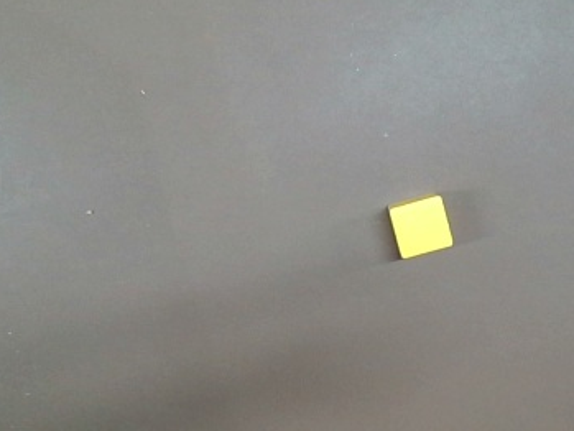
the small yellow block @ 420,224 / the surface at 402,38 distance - 18.0 centimetres
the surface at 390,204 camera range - 64.0 centimetres
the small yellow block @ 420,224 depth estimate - 60.6 centimetres
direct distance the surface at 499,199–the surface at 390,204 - 10.8 centimetres
